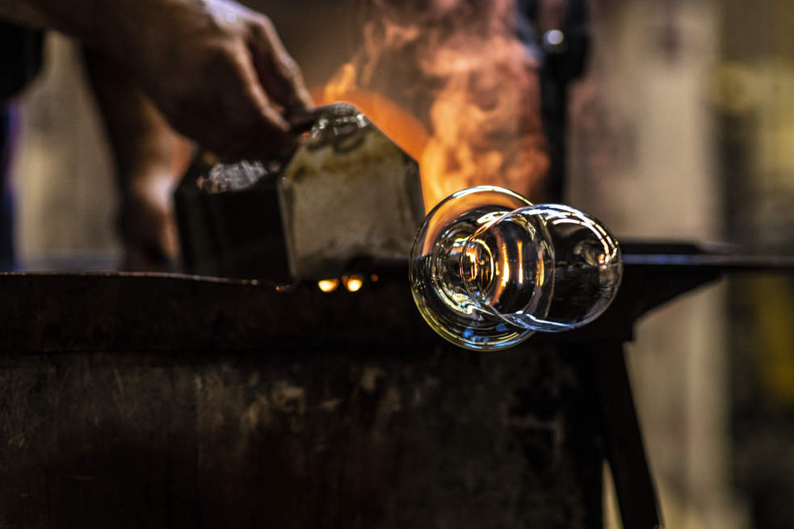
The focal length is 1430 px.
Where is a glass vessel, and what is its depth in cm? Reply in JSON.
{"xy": [510, 268], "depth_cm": 79.7}
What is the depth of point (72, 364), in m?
0.903
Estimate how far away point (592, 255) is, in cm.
80.5
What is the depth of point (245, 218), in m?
1.068
